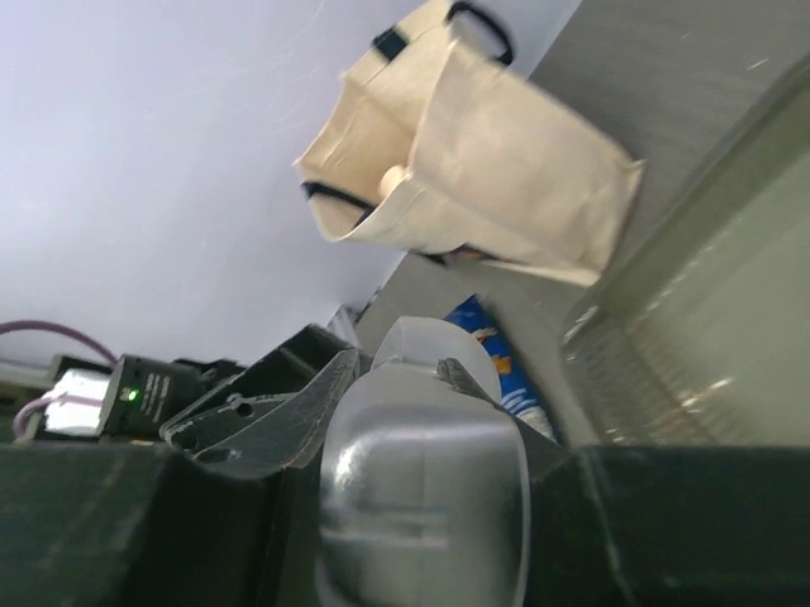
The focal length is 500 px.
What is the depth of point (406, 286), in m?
0.833
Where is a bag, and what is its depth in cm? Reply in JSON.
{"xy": [439, 157], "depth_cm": 43.3}
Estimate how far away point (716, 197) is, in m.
0.435
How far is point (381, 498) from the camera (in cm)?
6.4
